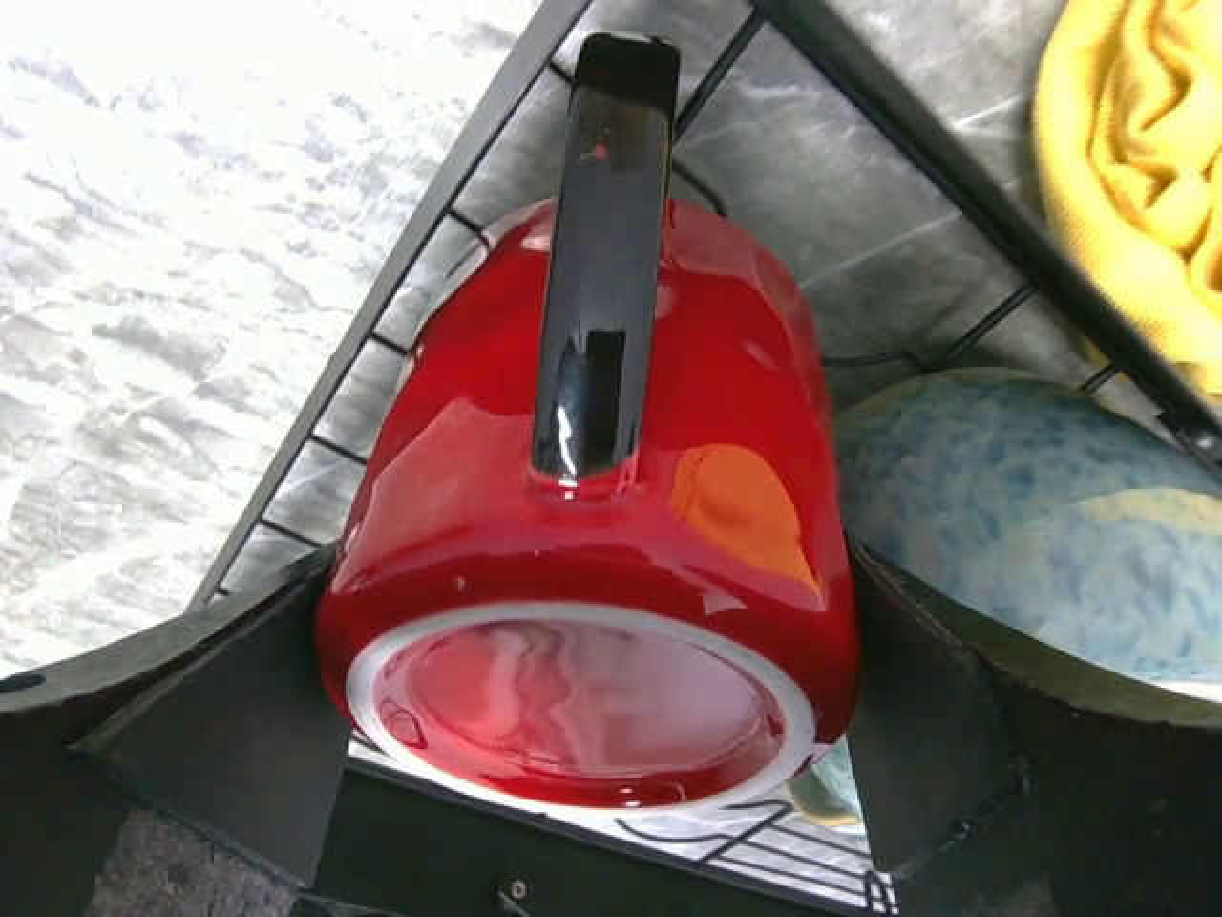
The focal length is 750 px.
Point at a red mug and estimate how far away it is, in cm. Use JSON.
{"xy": [587, 606], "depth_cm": 8.8}
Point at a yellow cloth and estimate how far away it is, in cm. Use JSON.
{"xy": [1131, 71], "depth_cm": 14.3}
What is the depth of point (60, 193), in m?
0.173
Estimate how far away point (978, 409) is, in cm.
14.8
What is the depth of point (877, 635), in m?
0.112
